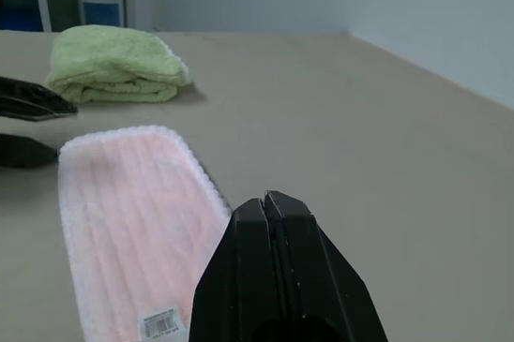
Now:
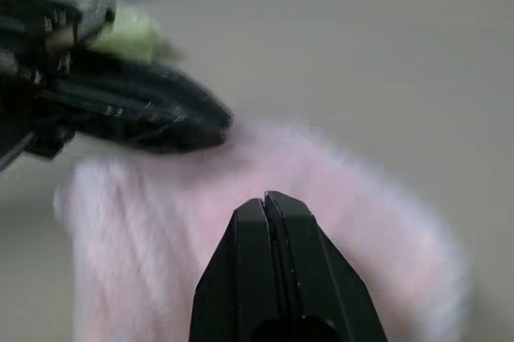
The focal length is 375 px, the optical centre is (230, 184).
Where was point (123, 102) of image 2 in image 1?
moved
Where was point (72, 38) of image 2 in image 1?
moved
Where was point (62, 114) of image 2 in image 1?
moved
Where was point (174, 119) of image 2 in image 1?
moved
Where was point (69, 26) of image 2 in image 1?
moved
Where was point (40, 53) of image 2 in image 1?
moved
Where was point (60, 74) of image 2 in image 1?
moved
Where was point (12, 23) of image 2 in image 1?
moved
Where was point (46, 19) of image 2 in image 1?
moved
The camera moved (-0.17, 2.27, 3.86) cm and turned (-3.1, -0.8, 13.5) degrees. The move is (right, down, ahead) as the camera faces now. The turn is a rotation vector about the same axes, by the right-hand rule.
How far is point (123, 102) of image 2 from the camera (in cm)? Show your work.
Match in image 1: it moved, so can't triangulate
Estimated depth ≈ 15.9 cm
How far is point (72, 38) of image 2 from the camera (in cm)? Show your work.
Match in image 1: it moved, so can't triangulate
Estimated depth ≈ 16.4 cm
